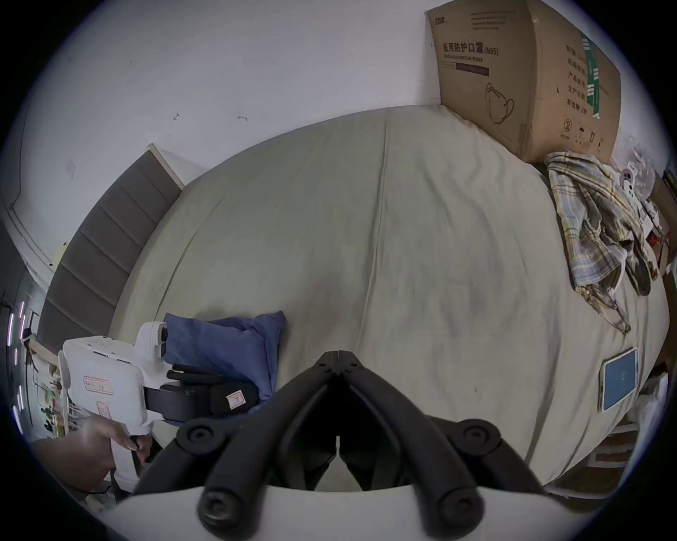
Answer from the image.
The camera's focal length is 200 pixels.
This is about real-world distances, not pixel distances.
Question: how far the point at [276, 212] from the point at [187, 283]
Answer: 25.7 cm

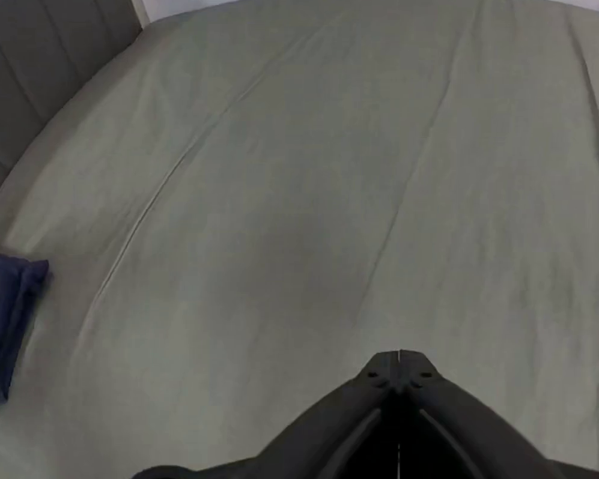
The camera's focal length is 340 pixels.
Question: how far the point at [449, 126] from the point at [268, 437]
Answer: 36.0 cm

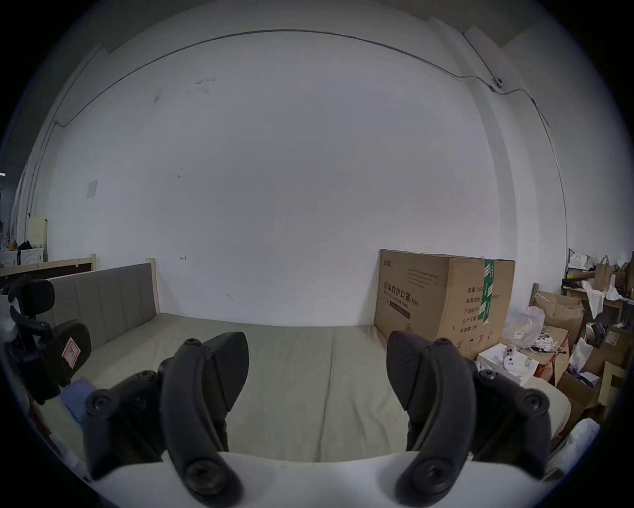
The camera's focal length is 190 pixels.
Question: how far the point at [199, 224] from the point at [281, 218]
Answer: 53.1 cm

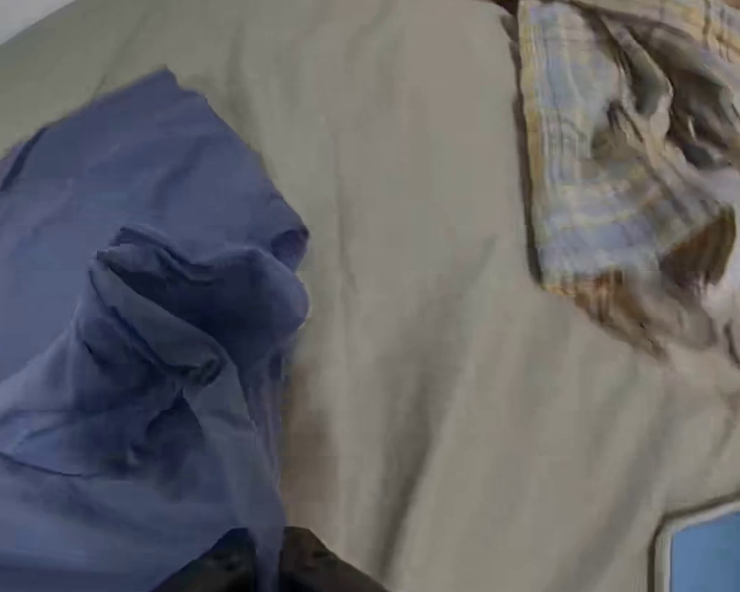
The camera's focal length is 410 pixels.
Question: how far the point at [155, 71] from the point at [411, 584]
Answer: 42.1 cm

